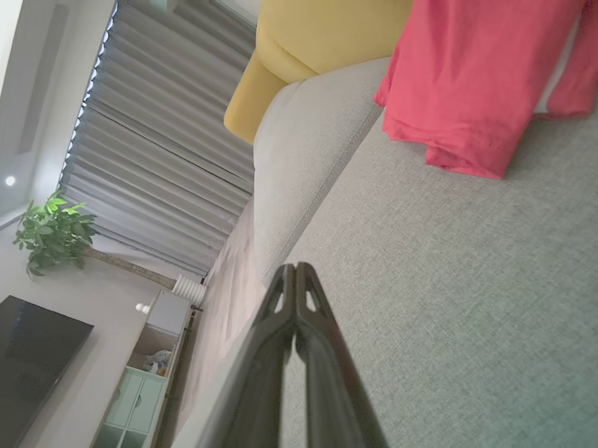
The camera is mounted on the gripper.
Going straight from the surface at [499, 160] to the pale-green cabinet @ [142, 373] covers 2.62 meters.
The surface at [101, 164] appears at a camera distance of 3.48 meters.
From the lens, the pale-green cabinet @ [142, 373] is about 2.15 meters away.
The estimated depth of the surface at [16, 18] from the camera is 2.27 meters.
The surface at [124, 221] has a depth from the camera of 3.74 meters.
